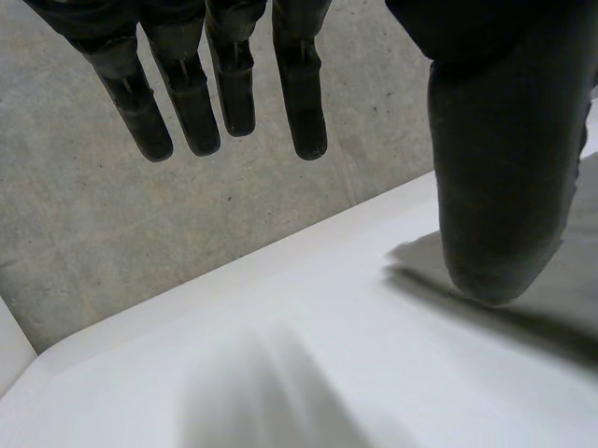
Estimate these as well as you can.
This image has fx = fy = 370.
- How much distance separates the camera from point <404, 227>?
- 483mm
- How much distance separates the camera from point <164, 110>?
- 568mm
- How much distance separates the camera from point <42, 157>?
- 529mm
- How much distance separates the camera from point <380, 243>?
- 464mm
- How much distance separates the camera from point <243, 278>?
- 526mm
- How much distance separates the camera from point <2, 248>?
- 528mm
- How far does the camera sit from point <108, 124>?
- 548mm
